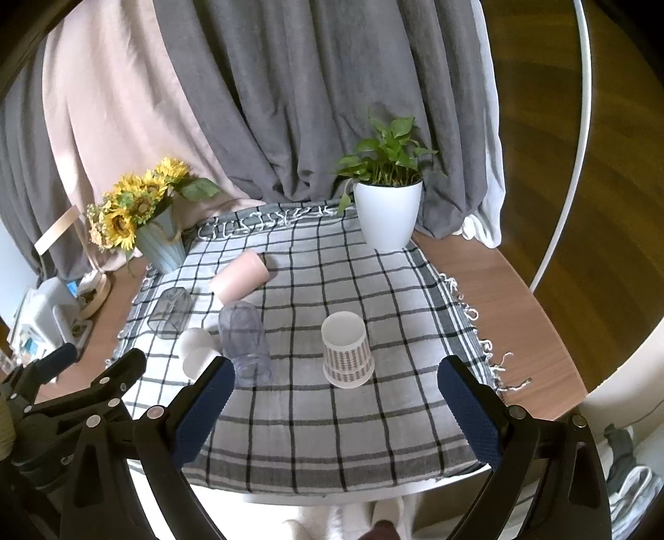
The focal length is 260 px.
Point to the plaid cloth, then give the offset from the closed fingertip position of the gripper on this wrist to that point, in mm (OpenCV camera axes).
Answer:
(374, 416), offset (49, 133, 170)

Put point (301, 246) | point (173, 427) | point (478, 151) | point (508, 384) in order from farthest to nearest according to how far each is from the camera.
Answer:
point (301, 246) → point (478, 151) → point (508, 384) → point (173, 427)

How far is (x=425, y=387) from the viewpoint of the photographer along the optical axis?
1.045ft

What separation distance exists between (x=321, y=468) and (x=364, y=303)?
0.276m

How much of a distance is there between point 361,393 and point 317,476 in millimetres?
128

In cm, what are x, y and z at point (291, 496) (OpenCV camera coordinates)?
(-5.5, 26.1, 23.3)

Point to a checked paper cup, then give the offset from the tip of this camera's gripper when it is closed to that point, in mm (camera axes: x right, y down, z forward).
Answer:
(347,351), offset (12, 39, 156)

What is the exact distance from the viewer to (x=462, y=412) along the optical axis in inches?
3.28

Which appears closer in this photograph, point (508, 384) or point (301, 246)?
point (508, 384)

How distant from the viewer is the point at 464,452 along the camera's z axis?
9.50 inches

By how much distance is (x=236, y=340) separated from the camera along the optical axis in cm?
33.2

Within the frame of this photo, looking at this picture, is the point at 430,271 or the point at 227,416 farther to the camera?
the point at 430,271

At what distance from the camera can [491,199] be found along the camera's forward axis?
484 mm

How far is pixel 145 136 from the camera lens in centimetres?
44.1

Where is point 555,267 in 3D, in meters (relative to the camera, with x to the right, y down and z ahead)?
(0.405, -0.032, 0.342)

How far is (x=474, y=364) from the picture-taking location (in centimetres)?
32.9

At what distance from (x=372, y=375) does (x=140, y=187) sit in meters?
0.589

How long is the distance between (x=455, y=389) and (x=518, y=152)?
1.720 feet

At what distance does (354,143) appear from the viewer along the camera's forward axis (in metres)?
0.579
